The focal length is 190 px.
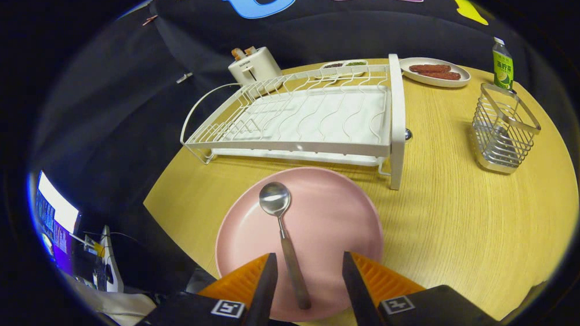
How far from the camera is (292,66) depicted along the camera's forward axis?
72.5cm

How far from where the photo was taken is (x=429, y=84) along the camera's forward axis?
0.309 m

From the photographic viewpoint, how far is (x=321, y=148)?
191mm

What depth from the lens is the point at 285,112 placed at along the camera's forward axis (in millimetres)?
417

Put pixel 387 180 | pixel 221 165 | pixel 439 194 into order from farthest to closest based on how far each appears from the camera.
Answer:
pixel 221 165
pixel 387 180
pixel 439 194

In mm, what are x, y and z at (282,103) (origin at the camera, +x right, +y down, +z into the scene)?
(-22, -171, 453)

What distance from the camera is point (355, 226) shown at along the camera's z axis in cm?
17.5

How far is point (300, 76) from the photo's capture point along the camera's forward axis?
377 millimetres

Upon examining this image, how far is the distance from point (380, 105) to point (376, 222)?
25.4cm

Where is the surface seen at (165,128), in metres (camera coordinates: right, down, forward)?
(-0.623, -0.214, 0.790)

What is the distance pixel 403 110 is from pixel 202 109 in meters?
1.010

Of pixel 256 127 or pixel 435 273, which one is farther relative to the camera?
pixel 256 127

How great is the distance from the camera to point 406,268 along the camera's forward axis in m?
0.124

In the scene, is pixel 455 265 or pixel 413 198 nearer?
pixel 455 265

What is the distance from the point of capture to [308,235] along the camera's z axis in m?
0.194

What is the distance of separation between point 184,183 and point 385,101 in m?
0.471

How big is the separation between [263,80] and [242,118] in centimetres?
15.8
